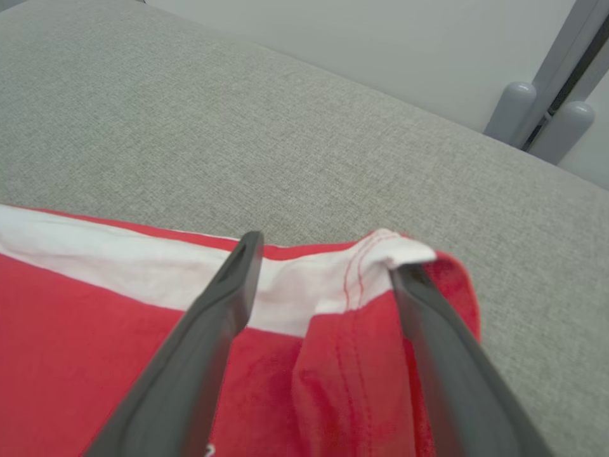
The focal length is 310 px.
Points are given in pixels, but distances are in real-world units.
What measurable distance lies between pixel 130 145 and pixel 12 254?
81mm

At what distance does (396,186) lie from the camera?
16.7cm

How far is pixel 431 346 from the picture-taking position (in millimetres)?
67

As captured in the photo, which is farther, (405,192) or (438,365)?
(405,192)

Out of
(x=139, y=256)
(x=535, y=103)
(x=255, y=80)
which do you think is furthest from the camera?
(x=535, y=103)

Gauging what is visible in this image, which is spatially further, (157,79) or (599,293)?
(157,79)

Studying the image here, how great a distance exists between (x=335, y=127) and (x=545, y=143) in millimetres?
387

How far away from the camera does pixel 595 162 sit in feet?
1.279

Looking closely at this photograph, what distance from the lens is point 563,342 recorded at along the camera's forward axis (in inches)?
4.73

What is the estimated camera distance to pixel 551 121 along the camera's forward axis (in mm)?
389

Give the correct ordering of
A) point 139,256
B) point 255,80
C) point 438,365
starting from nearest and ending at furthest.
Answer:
point 438,365
point 139,256
point 255,80

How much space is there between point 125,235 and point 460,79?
456 millimetres

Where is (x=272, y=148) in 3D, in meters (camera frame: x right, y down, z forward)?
(-0.019, -0.047, 0.185)

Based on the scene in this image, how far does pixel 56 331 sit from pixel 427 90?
1.662ft

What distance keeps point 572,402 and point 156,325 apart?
0.530 ft

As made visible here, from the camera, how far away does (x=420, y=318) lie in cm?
7.3

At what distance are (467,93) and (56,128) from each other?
0.466 metres

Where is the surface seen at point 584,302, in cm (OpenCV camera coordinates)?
(12.5, 3.3, 13.0)

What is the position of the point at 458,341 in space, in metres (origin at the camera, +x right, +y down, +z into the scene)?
(0.032, 0.024, 0.064)

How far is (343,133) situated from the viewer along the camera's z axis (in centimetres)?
19.3

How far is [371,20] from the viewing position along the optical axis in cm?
44.1

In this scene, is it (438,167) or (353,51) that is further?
(353,51)

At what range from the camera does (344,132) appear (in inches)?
7.59
